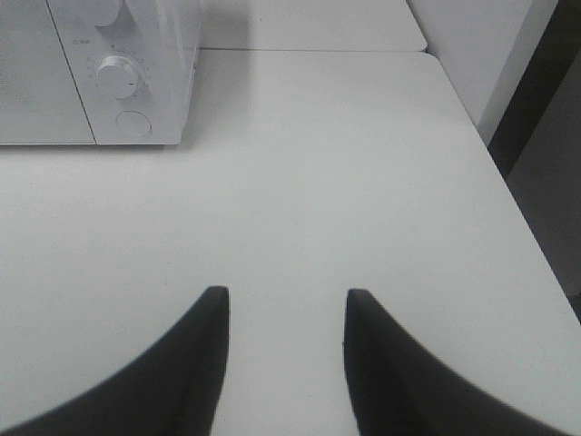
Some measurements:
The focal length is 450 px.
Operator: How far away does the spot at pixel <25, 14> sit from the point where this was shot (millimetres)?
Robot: 397
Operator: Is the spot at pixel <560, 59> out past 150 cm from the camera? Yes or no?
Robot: no
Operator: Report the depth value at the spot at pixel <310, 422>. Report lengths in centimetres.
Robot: 33.3
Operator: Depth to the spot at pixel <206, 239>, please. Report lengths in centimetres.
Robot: 44.2
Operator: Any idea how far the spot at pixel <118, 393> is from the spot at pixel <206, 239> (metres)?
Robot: 0.378
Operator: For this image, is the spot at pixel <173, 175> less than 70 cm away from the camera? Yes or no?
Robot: yes
